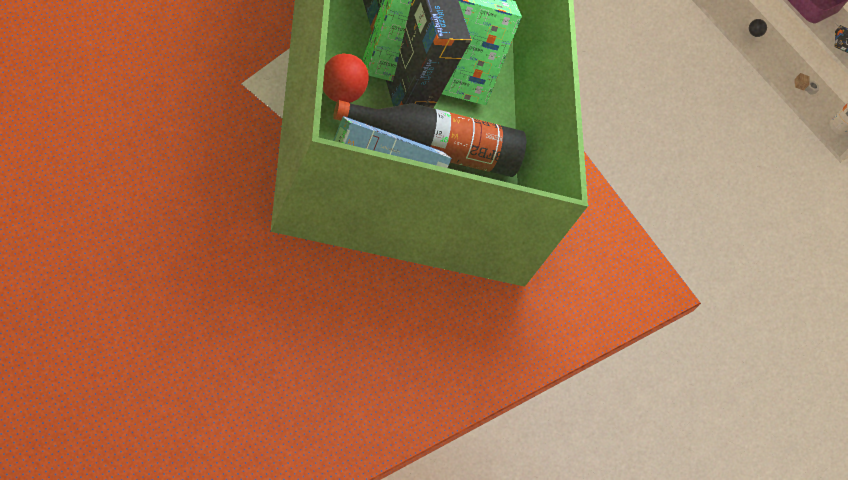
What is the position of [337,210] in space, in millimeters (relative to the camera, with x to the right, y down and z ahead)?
(-122, -42, 1812)

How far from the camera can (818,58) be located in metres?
4.14

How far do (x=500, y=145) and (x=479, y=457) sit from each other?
1.09 m

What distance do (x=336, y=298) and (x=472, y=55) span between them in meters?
0.48

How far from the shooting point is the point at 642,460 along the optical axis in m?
3.04

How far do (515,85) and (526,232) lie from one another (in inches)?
16.65

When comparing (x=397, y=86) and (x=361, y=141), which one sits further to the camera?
(x=397, y=86)

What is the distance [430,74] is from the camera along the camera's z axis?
1.98 meters

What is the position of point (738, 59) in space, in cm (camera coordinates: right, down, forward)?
(97.8, -56.1, 399.5)

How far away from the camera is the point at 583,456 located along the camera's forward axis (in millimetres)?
2988

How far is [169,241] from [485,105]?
2.035 feet

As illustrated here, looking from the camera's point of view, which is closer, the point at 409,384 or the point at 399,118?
the point at 409,384

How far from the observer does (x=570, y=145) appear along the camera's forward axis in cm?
188.4

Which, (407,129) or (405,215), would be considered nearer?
(405,215)

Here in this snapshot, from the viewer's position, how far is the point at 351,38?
6.959 ft

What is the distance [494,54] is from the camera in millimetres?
2062

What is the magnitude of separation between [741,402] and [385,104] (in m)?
1.59

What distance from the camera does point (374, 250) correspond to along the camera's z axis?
189.2cm

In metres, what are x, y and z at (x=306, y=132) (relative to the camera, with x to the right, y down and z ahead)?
(-0.159, -0.146, 1.742)

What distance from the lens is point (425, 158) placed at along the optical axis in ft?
6.23

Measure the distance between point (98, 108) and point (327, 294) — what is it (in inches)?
17.05
